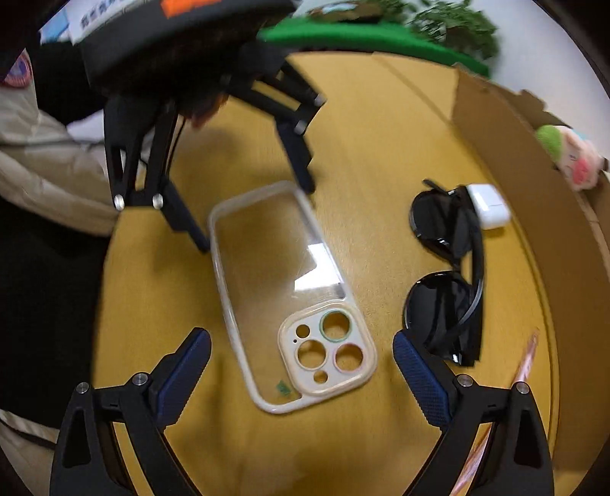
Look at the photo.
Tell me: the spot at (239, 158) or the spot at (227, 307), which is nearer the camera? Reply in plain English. The nearer one is the spot at (227, 307).
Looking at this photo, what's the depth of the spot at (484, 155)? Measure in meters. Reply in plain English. Somewhere near 0.18 m.
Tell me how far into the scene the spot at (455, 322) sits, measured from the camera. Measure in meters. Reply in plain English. 0.12 m.
